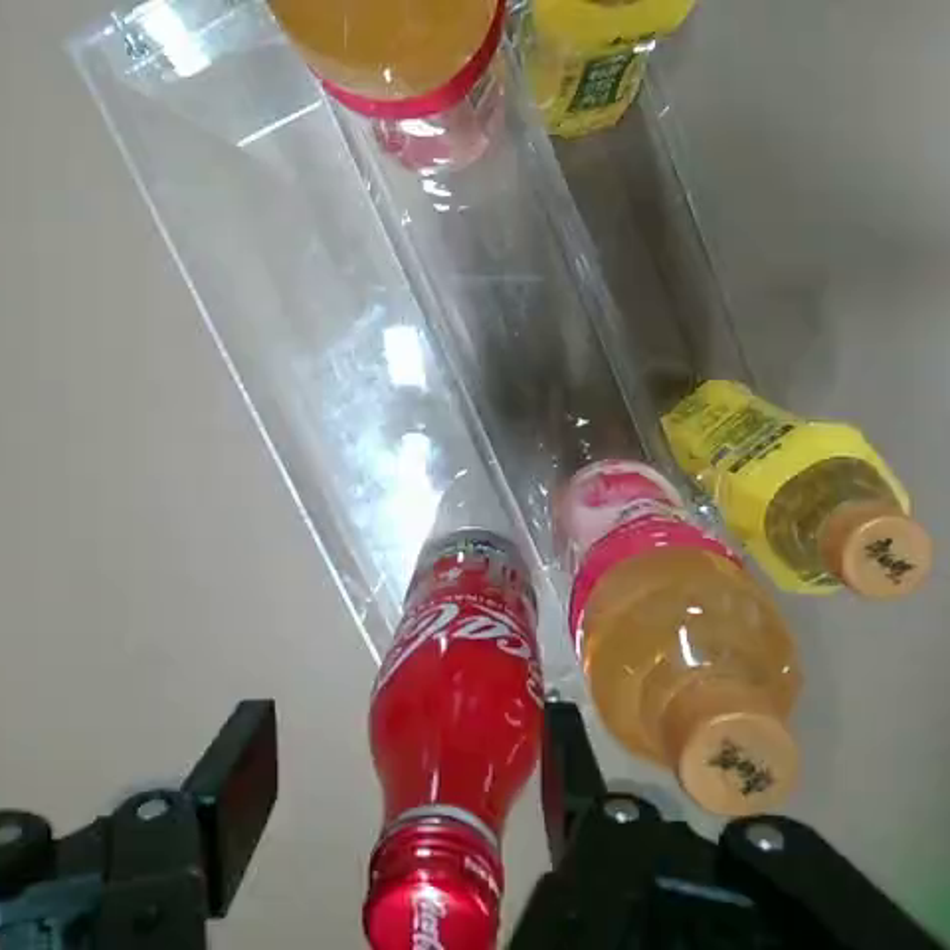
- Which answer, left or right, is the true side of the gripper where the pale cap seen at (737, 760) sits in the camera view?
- Right
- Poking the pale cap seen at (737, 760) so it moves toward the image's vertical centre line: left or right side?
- Right
